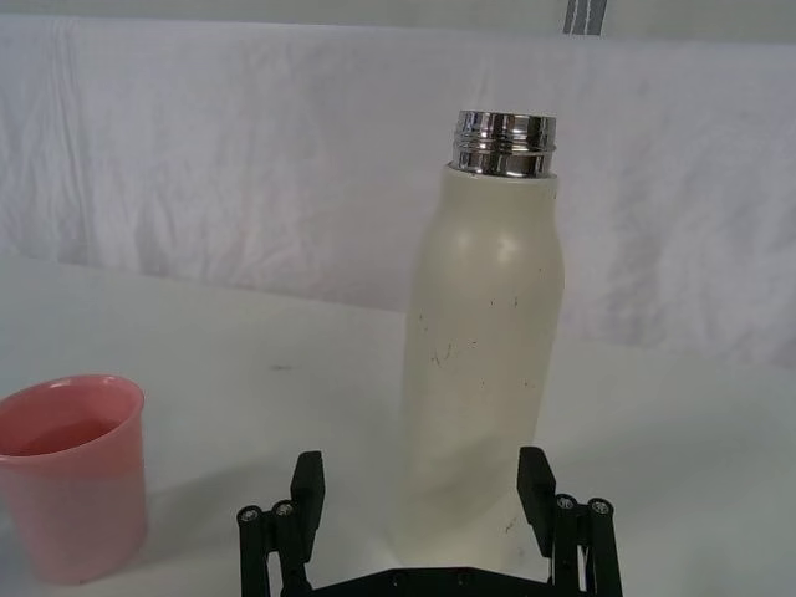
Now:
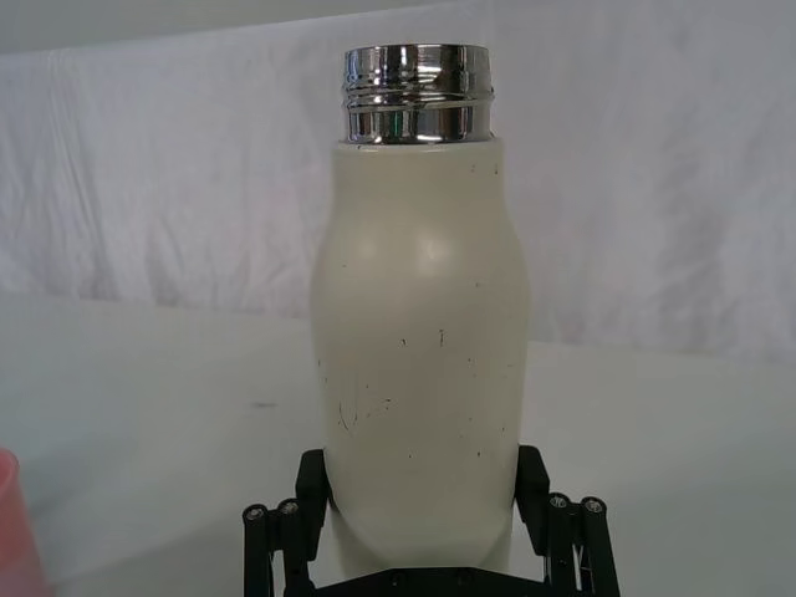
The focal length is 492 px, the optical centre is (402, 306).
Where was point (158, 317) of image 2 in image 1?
[156, 287]
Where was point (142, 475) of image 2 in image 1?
[186, 421]
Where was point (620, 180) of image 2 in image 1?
[585, 197]
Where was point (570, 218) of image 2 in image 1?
hidden
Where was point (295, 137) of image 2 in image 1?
[303, 130]
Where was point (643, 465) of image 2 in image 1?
[600, 424]
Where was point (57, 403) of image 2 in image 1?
[81, 359]
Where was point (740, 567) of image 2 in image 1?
[669, 490]
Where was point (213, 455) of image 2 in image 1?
[246, 407]
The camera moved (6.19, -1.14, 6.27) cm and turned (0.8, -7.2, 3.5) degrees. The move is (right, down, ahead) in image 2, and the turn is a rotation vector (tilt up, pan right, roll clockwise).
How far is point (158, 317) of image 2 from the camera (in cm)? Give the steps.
In image 1: (156, 287)
Lens distortion: small
Without the rotation = (156, 287) rotated by (-0.8, 7.2, -3.5) degrees = (229, 307)
Shift in x = 229 − 158 = 71 px
Pixels from centre = 229 − 402 = -173 px
Depth = (focal length × move right − pixels from centre × move ahead) / shift = (492 × 6.19 − (-173) × 6.27) / 71 = (3045.48 − (-1084.71)) / 71 = 4130.19 / 71 = 58.2 cm
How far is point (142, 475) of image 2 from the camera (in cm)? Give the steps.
In image 1: (186, 421)
Lens distortion: small
Without the rotation = (186, 421) rotated by (-0.8, 7.2, -3.5) degrees = (263, 434)
Shift in x = 263 − 142 = 121 px
Pixels from centre = 263 − 402 = -139 px
Depth = (focal length × move right − pixels from centre × move ahead) / shift = (492 × 6.19 − (-139) × 6.27) / 121 = (3045.48 − (-871.53)) / 121 = 3917.01 / 121 = 32.4 cm
